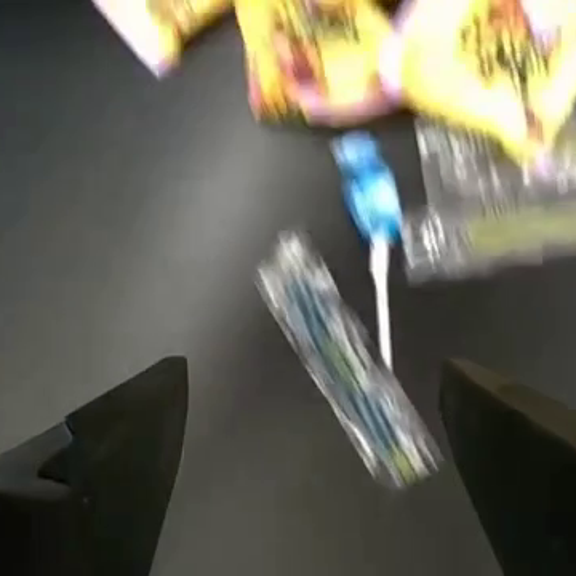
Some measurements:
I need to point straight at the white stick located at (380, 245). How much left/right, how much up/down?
1.4 in right and 0.1 in up, roughly.
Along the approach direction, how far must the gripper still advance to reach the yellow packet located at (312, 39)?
Estimated 4.6 in.
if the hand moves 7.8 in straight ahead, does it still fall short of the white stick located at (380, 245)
no
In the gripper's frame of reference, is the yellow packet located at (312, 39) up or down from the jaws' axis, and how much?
Target offset 3.1 in up.
